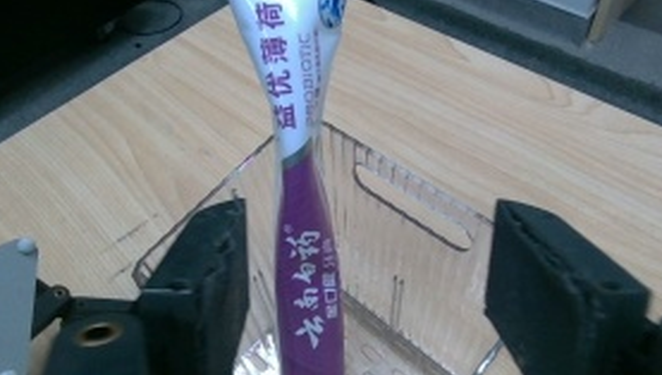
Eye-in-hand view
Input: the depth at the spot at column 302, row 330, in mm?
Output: The depth is 199 millimetres.
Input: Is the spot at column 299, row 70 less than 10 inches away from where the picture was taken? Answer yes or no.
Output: yes
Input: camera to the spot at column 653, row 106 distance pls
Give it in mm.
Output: Somewhere near 1182 millimetres.
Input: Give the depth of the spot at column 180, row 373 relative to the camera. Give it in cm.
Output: I'd say 7.1 centimetres.
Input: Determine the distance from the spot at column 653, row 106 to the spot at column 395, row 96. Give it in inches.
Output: About 41.7 inches.
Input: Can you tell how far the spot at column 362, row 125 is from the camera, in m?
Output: Close to 0.362 metres.
